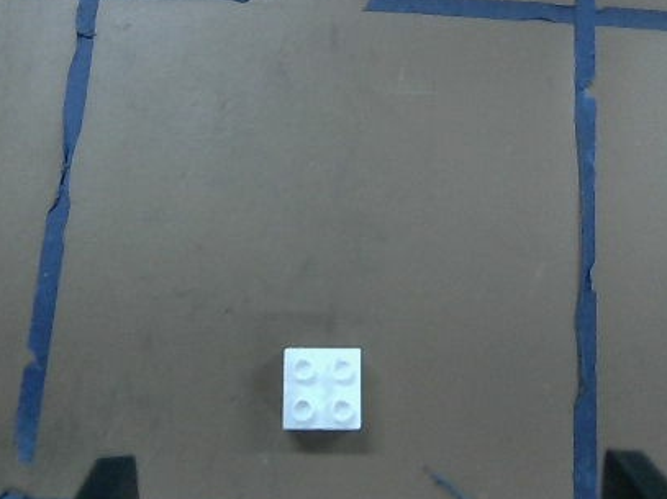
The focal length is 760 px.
<question>Are the camera and the spot at pixel (222, 136) separated by more than 200 mm?</question>
<answer>Yes</answer>
<question>does the spot at pixel (256, 287) sit further than 200 mm away from the lens</question>
<answer>Yes</answer>
<question>dist the spot at pixel (610, 380) to the spot at pixel (607, 234)? Roughly is fine.</question>
<answer>64 mm</answer>
<question>What's the length of the vector from the spot at pixel (256, 287) to the spot at pixel (238, 460)? Roughly is fine.</question>
<answer>74 mm</answer>
<question>distance the spot at pixel (158, 172) and the spot at pixel (222, 136)
Roughly is fine.</question>
<answer>34 mm</answer>
<question>i need the depth for the spot at pixel (610, 380)
Roughly is fine.</question>
<answer>337 mm</answer>
<question>Less than 100 mm from the camera: is that where the spot at pixel (569, 373) is?</question>
<answer>No</answer>
<question>Estimate the distance from the camera to the spot at pixel (238, 460). Roughly is fine.</question>
<answer>329 mm</answer>
